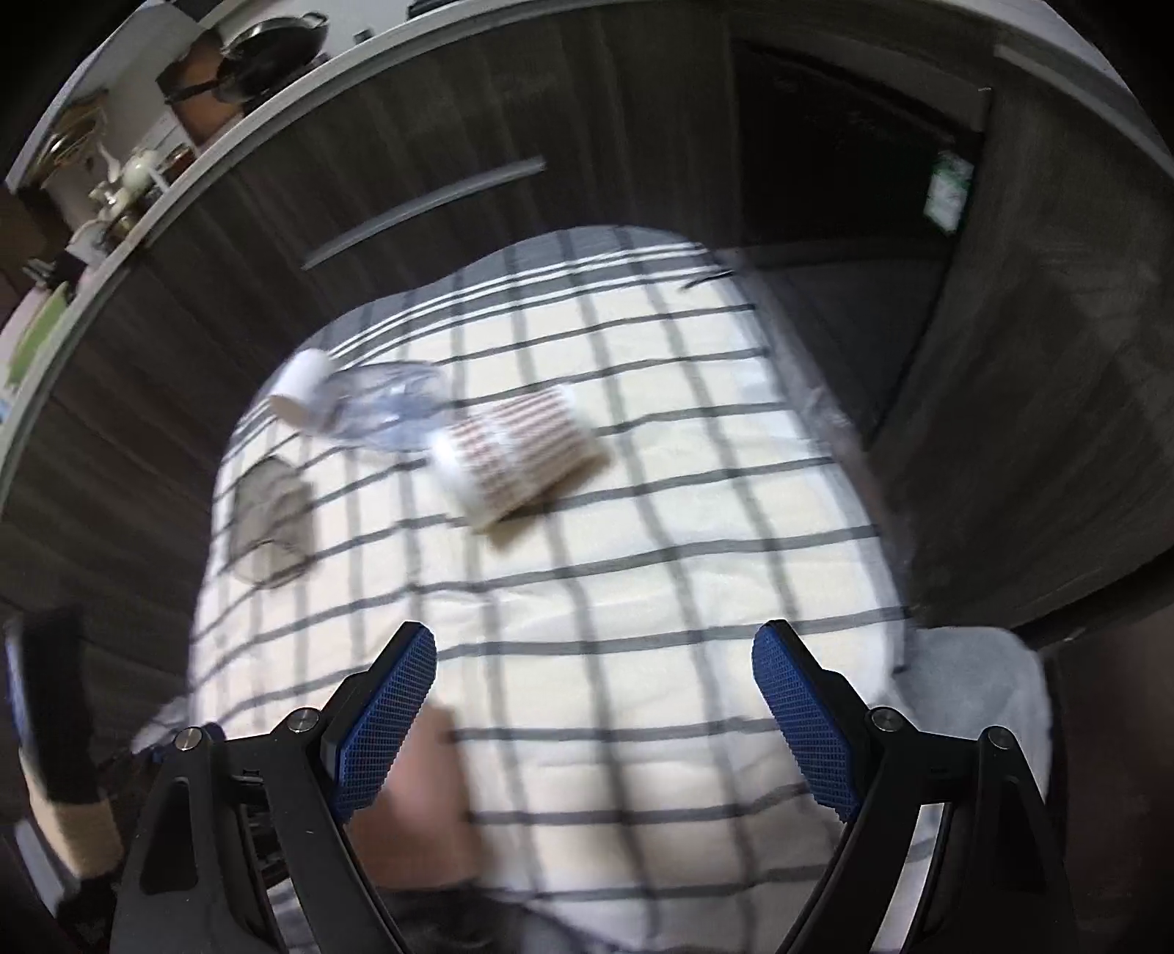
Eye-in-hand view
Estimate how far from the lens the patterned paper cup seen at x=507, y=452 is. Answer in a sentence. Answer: In this image, the depth of the patterned paper cup seen at x=507, y=452 is roughly 25.1 cm.
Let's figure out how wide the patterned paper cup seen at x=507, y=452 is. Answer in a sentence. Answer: The patterned paper cup seen at x=507, y=452 is roughly 6.1 cm across.
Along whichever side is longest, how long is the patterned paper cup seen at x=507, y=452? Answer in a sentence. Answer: In real life, the patterned paper cup seen at x=507, y=452 is about 9.1 cm long.
